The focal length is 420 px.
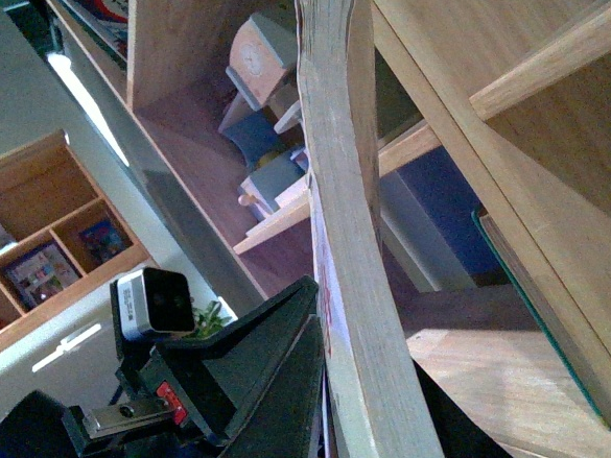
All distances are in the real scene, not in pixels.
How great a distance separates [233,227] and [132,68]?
1.056 ft

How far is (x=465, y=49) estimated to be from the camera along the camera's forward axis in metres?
0.27

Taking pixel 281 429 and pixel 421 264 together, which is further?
pixel 421 264

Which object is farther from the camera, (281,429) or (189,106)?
(189,106)

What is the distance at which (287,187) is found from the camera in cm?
73.8

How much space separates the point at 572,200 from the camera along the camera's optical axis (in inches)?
11.03

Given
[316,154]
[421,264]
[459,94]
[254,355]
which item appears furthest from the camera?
[421,264]

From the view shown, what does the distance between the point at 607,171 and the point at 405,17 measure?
0.18 metres

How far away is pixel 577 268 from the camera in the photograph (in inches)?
10.76

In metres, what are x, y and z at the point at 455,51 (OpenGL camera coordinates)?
(0.095, 0.112, -0.265)

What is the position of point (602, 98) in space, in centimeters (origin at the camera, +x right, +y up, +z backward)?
(22.5, 9.9, -31.8)

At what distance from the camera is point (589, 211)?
0.28 meters

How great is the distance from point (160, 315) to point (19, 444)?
86 mm

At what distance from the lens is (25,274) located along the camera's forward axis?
1.67 meters

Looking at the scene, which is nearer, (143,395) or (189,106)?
(143,395)

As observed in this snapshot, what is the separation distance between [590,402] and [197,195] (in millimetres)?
665

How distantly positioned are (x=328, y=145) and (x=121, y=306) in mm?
208

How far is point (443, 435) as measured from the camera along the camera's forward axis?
2.46 inches

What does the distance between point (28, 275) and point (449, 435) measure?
1.99 m

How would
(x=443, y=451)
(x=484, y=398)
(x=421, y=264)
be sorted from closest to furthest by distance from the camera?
(x=443, y=451) → (x=484, y=398) → (x=421, y=264)

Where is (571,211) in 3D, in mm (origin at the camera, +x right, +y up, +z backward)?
(178, 12, -278)

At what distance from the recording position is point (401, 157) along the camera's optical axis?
1.065 ft

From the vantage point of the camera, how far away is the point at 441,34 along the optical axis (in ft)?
0.86
